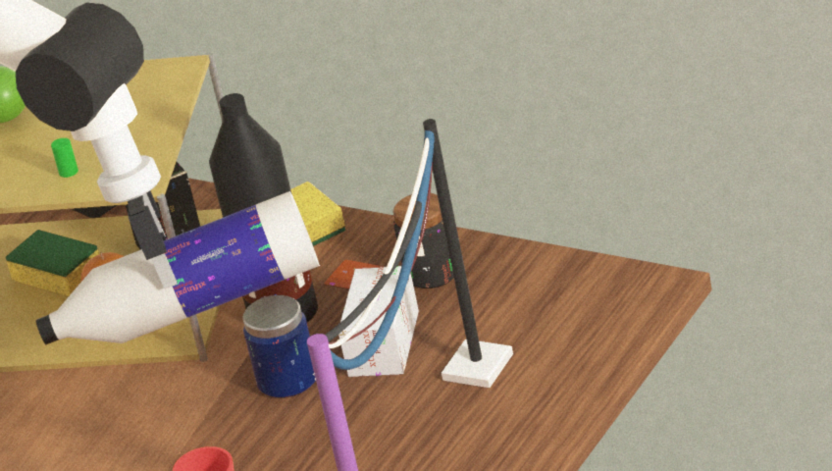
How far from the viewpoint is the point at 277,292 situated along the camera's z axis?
3.581m

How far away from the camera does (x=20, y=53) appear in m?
3.113

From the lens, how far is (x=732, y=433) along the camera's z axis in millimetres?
4314

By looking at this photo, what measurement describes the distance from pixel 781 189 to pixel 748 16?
1.856 ft

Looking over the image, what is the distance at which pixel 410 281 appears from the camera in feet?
11.703

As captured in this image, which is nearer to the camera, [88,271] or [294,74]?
[88,271]

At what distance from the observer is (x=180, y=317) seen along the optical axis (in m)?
3.225

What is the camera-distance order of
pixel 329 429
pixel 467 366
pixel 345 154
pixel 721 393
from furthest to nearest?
pixel 345 154, pixel 721 393, pixel 467 366, pixel 329 429

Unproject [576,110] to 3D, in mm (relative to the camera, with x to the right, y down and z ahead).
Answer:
(278, -217, 5115)

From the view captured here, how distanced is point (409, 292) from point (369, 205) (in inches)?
56.23

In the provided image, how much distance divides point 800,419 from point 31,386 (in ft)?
4.103

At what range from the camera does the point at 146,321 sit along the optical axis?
321.1 cm

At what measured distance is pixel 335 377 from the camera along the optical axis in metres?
3.146

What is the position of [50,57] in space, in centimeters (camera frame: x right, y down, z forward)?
(-38.1, -18.5, 307.4)

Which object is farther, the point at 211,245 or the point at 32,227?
the point at 32,227

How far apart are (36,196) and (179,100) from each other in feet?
0.777

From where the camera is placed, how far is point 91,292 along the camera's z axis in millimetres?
3206
